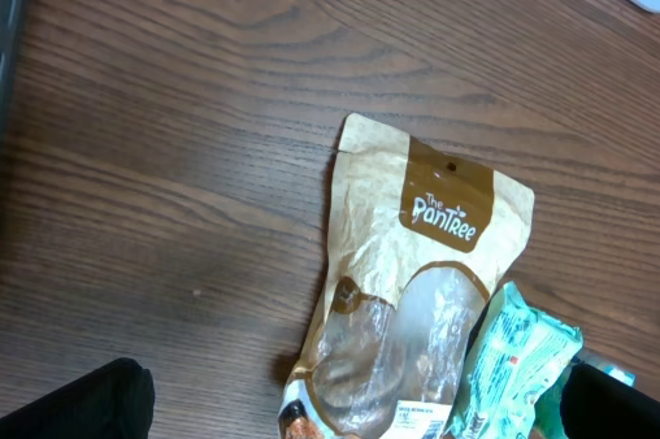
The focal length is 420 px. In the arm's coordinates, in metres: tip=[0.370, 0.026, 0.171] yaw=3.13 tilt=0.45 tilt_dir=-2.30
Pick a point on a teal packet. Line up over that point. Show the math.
Teal packet: at (524, 350)
Where the gripper would land: (263, 254)
Error right in the image ~ 0.176 m
Error up in the image ~ -0.071 m
Image right, in the arm's axes = (cos(yaw), sin(yaw)) = (cos(3.13), sin(3.13)) = (-1.000, 0.012)
Image up, in the arm's axes = (-sin(yaw), cos(yaw)) = (-0.012, -1.000)
Move = error right * image right + error up * image up = 0.176 * (-1.000, 0.012) + (-0.071) * (-0.012, -1.000) = (-0.175, 0.073) m
New position = tip + move = (0.370, 0.026) + (-0.175, 0.073) = (0.195, 0.099) m
Distance to move = sqrt((-0.175)**2 + 0.073**2) = 0.190 m
Lined up already (within 0.02 m)? 0.190 >= 0.02, so no
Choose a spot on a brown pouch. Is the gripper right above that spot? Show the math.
Brown pouch: at (429, 213)
Where the gripper would land: (263, 254)
Error right in the image ~ 0.098 m
Error up in the image ~ 0.026 m
Image right, in the arm's axes = (cos(yaw), sin(yaw)) = (cos(3.13), sin(3.13)) = (-1.000, 0.012)
Image up, in the arm's axes = (-sin(yaw), cos(yaw)) = (-0.012, -1.000)
Move = error right * image right + error up * image up = 0.098 * (-1.000, 0.012) + 0.026 * (-0.012, -1.000) = (-0.098, -0.025) m
New position = tip + move = (0.370, 0.026) + (-0.098, -0.025) = (0.272, 0.001) m
Distance to move = sqrt((-0.098)**2 + (-0.025)**2) = 0.101 m
Lined up (within 0.02 m)? 0.101 >= 0.02, so no
